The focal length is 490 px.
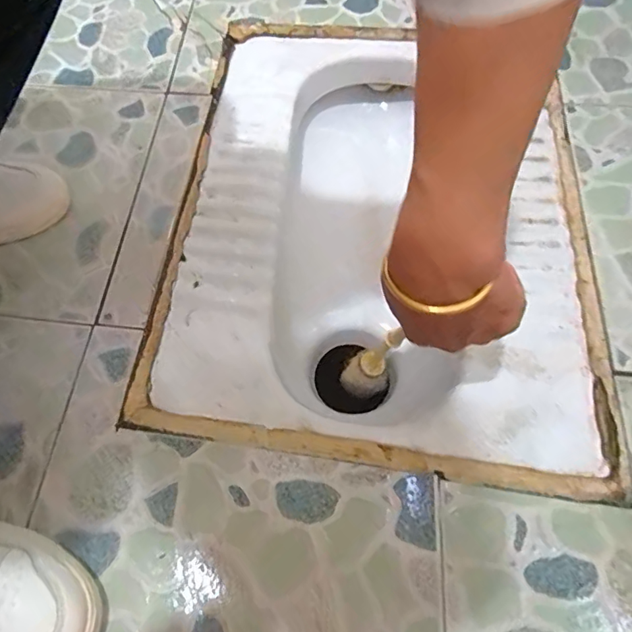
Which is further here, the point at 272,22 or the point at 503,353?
the point at 272,22

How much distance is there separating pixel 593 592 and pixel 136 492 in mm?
320

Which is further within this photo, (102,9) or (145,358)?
(102,9)

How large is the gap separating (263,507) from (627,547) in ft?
0.817

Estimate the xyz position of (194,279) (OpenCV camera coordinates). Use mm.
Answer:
(-119, -36, 460)

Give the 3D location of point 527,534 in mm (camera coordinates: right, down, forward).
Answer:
(145, 151, 371)

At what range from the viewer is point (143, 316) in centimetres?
43.2

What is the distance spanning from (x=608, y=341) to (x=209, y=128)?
444 mm

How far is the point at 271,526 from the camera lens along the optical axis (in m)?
0.366

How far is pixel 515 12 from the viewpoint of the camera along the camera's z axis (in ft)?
0.624

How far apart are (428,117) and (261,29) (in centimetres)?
47.7

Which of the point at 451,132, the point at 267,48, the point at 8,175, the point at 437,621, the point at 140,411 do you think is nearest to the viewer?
the point at 451,132

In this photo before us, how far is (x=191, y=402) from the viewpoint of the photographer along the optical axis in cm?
41.4

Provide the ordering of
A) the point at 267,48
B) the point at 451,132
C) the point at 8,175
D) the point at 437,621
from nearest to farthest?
the point at 451,132
the point at 437,621
the point at 8,175
the point at 267,48

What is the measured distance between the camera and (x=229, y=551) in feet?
1.171

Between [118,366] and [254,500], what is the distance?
0.161m

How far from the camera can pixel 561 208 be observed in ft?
1.636

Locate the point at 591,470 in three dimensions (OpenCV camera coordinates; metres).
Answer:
(0.204, 0.114, 0.400)

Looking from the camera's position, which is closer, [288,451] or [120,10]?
[288,451]

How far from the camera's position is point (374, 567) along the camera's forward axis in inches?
14.10

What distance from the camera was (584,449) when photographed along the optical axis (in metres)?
0.406

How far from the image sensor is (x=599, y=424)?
413 millimetres

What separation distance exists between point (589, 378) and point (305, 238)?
0.319 meters
